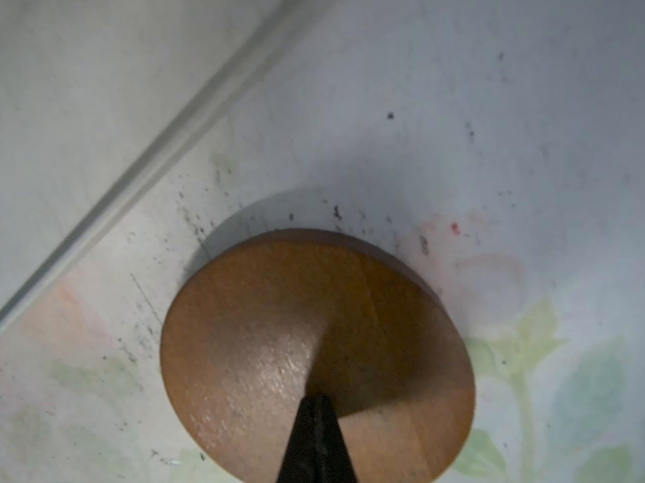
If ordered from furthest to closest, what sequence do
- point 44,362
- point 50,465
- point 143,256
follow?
point 50,465
point 44,362
point 143,256

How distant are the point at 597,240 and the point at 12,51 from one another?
0.173 m

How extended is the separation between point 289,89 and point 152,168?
0.049m

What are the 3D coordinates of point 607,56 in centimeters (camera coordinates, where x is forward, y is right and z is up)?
(6.7, 6.4, 3.9)

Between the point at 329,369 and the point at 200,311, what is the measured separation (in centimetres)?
4.6

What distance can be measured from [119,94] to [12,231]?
7.0 centimetres

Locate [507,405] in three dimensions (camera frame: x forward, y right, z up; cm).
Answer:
(9.6, 6.4, -5.3)

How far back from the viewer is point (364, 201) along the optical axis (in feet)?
0.272

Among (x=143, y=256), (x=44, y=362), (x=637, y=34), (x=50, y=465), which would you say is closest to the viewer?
(x=637, y=34)

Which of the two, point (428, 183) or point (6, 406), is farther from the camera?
point (6, 406)

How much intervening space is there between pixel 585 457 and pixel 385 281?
97mm

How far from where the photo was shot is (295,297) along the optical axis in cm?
8.3

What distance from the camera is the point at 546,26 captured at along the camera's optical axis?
0.219 ft

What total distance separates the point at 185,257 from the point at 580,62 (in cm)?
12.0

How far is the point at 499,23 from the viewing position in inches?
2.66

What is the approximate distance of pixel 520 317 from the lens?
3.40 inches

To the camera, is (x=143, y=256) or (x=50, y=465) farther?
(x=50, y=465)

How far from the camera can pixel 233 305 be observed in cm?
8.6

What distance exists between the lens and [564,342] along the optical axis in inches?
3.42

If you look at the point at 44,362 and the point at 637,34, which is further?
the point at 44,362

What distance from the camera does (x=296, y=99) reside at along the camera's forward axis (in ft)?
0.253

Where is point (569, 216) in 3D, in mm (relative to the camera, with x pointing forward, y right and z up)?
(77, 66, 6)

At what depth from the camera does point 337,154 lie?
80mm
